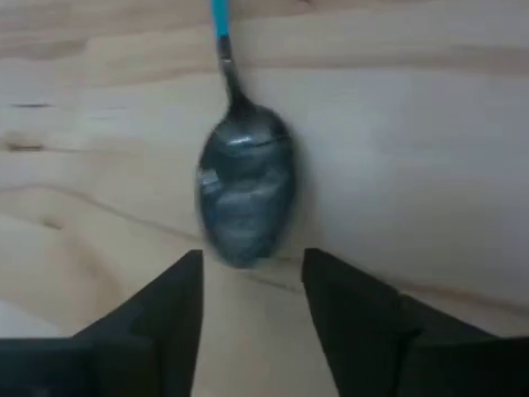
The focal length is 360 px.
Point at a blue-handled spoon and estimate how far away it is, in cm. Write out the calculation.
Location: (244, 199)
Opposite edges: (209, 134), (291, 134)
Apparent size = 291 - 209 = 82 px
True size ≈ 2.6 cm
Distance = focal length * true size / apparent size = 360 * 2.6 / 82 = 11.4 cm
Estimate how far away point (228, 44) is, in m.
0.123
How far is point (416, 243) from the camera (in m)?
0.097
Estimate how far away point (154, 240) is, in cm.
13.9
